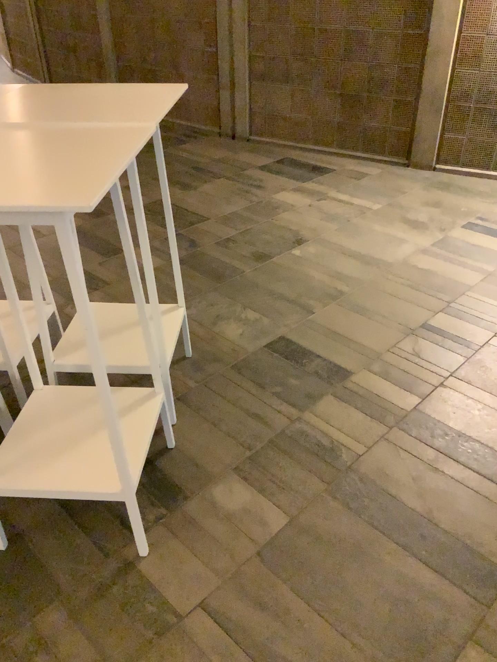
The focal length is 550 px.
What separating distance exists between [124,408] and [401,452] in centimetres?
104

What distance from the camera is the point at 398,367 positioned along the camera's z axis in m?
2.52

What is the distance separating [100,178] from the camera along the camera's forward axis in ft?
3.78

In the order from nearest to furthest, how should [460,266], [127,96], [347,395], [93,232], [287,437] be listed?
[127,96]
[287,437]
[347,395]
[460,266]
[93,232]

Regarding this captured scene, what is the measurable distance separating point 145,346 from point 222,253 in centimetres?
181

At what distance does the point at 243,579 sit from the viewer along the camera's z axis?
65.0 inches

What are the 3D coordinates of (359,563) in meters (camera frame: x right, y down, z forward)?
(0.35, 0.74, 1.69)

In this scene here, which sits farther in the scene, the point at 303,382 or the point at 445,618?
the point at 303,382

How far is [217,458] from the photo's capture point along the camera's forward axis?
2074 mm

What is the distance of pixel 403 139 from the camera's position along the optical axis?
478cm

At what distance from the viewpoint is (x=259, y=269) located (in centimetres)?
335

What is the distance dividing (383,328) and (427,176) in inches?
96.1

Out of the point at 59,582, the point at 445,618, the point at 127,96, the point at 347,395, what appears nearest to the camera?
the point at 445,618

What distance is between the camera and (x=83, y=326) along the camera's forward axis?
1306 millimetres

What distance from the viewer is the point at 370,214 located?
4035mm

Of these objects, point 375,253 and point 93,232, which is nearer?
point 375,253

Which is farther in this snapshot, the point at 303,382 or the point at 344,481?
the point at 303,382

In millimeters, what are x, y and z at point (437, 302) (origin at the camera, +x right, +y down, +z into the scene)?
(1031, -116, 2982)

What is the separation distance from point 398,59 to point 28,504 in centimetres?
431

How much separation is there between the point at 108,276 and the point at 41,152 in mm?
1891

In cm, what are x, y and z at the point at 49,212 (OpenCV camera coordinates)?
(-39, -22, 110)

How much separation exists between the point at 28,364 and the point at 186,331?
0.75m

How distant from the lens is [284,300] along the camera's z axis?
3.04 metres
